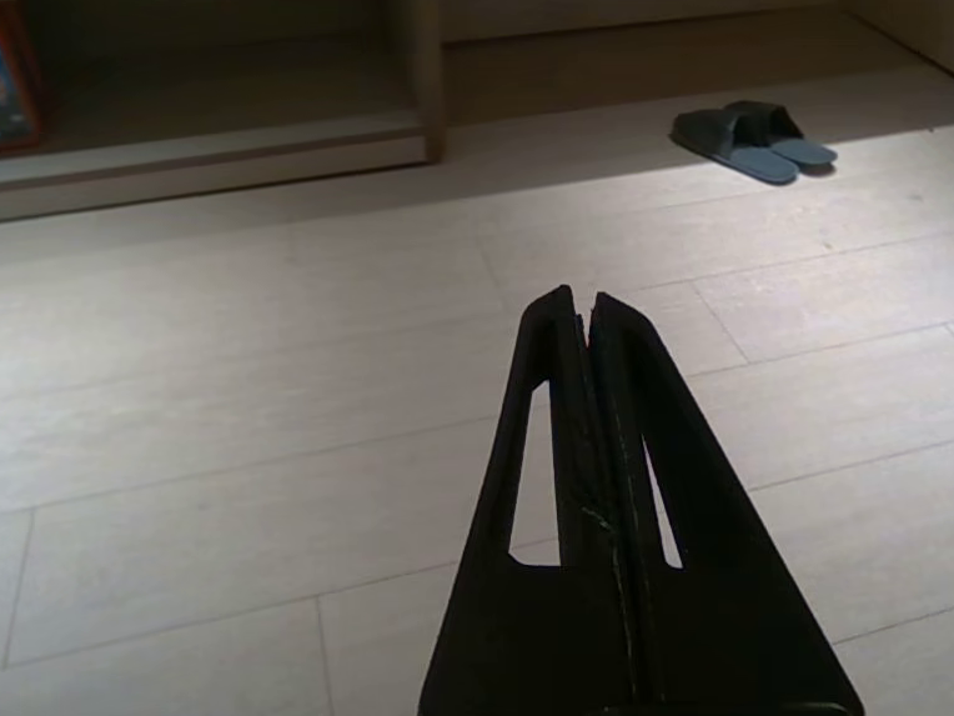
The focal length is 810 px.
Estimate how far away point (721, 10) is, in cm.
202.4
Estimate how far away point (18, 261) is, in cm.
125.2
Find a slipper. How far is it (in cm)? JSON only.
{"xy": [714, 133], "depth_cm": 150.5}
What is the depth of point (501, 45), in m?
1.89
